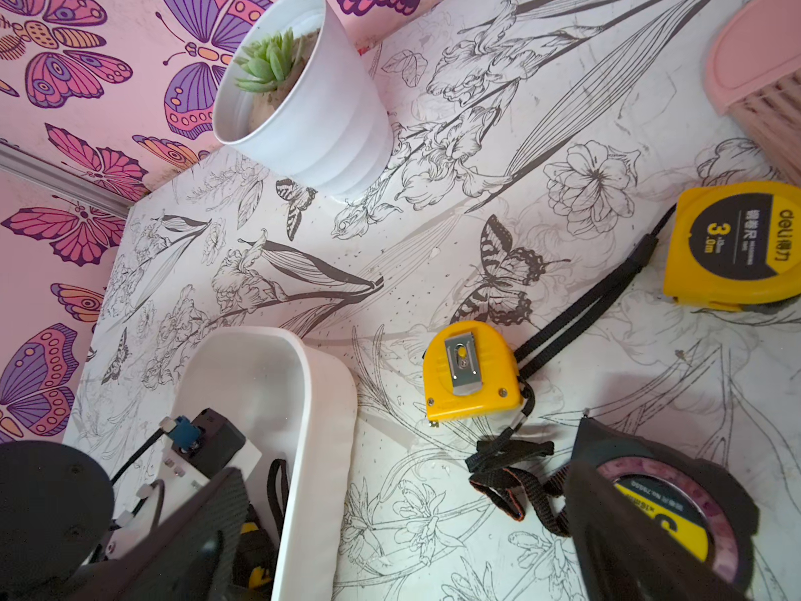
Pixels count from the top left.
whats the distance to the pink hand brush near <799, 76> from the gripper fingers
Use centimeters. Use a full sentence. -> From the end effector fingertips to the pink hand brush near <799, 76> it is 26.3 centimetres.
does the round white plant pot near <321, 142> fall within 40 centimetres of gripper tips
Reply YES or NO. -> YES
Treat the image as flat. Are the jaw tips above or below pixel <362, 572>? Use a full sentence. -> In the image, the jaw tips are above pixel <362, 572>.
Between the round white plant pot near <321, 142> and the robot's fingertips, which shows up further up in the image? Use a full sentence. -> In the image, the round white plant pot near <321, 142> appears further up.
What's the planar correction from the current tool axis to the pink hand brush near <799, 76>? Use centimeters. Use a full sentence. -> The in-plane displacement from the gripper axis to the pink hand brush near <799, 76> amounts to 19.9 centimetres right and 10.4 centimetres up.
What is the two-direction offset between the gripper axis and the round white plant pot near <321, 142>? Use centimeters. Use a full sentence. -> The sideways and vertical offset from the gripper's axis to the round white plant pot near <321, 142> is 6.6 centimetres left and 6.9 centimetres up.
